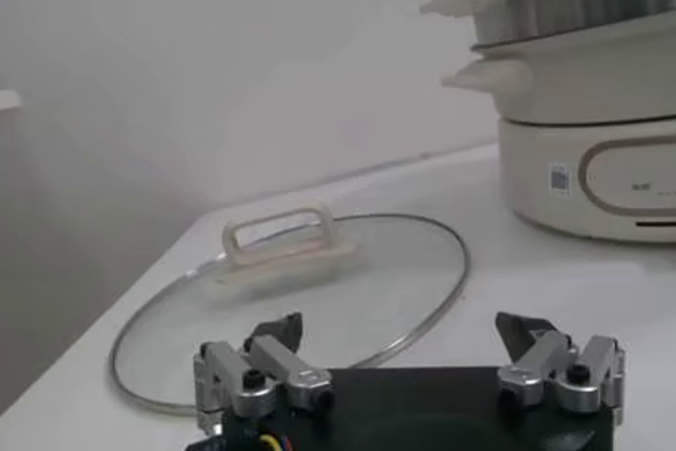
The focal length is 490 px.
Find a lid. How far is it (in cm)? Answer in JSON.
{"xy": [365, 271], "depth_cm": 40.4}
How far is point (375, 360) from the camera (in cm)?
28.6
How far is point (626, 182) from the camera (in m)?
0.311
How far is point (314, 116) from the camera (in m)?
0.714
